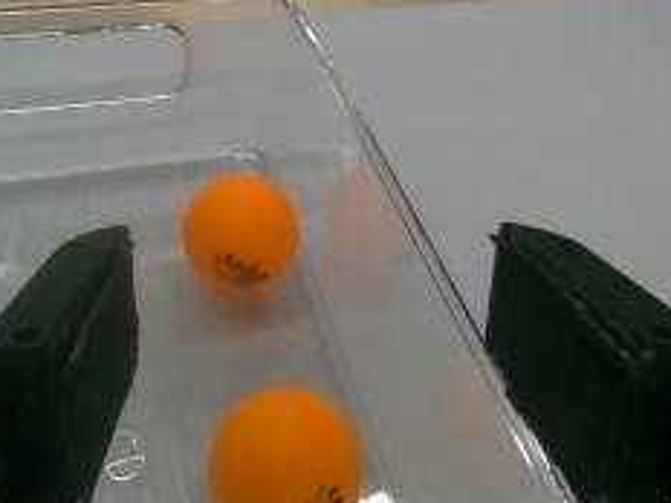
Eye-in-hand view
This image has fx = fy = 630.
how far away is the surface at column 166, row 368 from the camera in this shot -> 20.5 cm
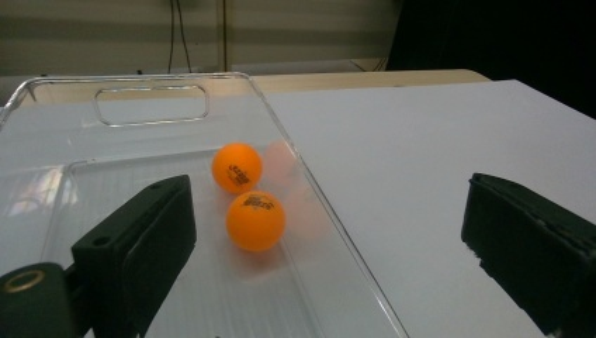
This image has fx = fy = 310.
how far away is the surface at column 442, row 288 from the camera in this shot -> 21.8 cm
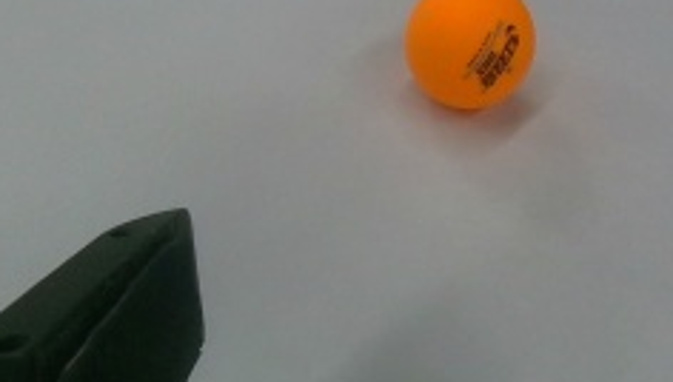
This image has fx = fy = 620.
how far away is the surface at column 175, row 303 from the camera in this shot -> 8.3 cm
